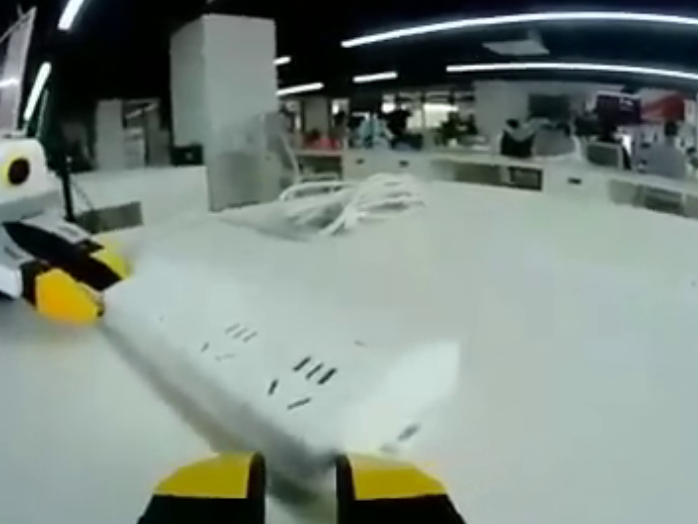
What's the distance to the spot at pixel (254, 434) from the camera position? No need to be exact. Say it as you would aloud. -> fourteen centimetres
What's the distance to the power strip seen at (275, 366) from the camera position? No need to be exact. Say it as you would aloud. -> sixteen centimetres
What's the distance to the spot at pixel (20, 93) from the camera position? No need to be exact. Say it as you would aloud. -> fifty-two centimetres
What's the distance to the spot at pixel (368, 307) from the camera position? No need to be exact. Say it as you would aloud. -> twenty-nine centimetres
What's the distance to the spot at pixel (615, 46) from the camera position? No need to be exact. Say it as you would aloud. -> three hundred ninety-three centimetres
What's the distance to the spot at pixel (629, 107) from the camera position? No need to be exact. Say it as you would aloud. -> three hundred eighty-two centimetres
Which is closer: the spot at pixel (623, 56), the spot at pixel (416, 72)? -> the spot at pixel (623, 56)
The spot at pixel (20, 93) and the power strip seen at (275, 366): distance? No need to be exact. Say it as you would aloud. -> seventy-two centimetres
